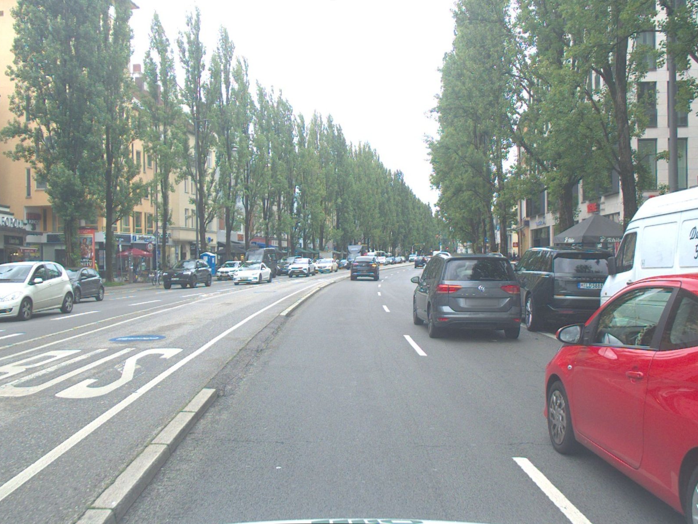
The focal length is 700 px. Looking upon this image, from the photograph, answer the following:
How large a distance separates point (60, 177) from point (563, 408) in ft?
138

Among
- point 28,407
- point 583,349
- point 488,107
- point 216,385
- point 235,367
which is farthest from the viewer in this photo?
point 488,107

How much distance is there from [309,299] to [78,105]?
2728cm

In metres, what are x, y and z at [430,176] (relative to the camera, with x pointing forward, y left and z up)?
(57.04, -6.55, 6.59)

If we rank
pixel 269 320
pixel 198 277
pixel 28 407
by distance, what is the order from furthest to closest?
pixel 198 277 > pixel 269 320 > pixel 28 407

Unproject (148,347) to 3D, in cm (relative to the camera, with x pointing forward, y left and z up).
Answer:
(1143, 328, -133)

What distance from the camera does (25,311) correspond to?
19.4 metres

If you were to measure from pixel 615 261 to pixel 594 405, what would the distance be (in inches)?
291

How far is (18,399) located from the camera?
23.4 feet

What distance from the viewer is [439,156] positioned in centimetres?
4916

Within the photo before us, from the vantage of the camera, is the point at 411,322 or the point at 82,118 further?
the point at 82,118

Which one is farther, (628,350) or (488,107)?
(488,107)

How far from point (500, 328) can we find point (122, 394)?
8.05m

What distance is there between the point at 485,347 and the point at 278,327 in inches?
182

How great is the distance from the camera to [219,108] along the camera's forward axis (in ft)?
235

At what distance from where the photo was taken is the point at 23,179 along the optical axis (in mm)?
60362

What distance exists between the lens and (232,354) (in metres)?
10.5

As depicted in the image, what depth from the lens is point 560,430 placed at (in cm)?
643

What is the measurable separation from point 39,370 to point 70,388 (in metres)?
1.55

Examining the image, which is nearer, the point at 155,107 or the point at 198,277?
the point at 198,277

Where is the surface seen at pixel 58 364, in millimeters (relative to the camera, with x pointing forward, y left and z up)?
(9614, 4007, -1342)

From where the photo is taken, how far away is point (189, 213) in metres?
78.4

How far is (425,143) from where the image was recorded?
49.5 meters
